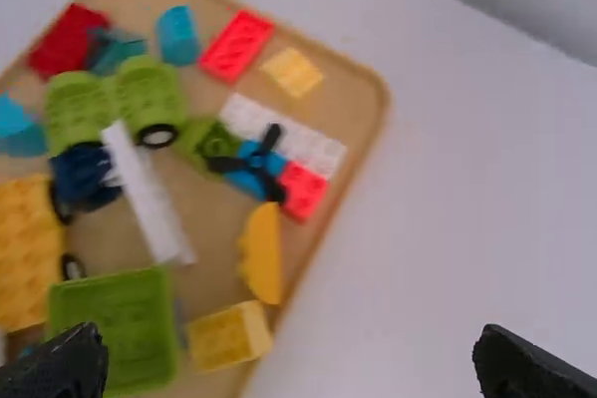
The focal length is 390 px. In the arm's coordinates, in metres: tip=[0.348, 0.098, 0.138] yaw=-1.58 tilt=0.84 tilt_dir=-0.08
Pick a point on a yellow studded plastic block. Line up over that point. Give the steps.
Yellow studded plastic block: at (21, 250)
Going straight down, the gripper lands at: (268, 355)
Error right in the image ≈ -0.152 m
Error up in the image ≈ 0.059 m
Image right, in the arm's axes = (cos(yaw), sin(yaw)) = (cos(-1.58), sin(-1.58)) = (-0.009, -1.000)
Image up, in the arm's axes = (-sin(yaw), cos(yaw)) = (1.000, -0.009)
Move = error right · image right + error up · image up = -0.152 · (-0.009, -1.000) + 0.059 · (1.000, -0.009) = (0.060, 0.151) m
Goal = tip + move = (0.348, 0.098) + (0.060, 0.151) = (0.408, 0.249) m
Length of the move = √(0.060² + 0.151²) = 0.162 m
Lined up to begin with (within 0.02 m)? 0.162 ≥ 0.02, so no
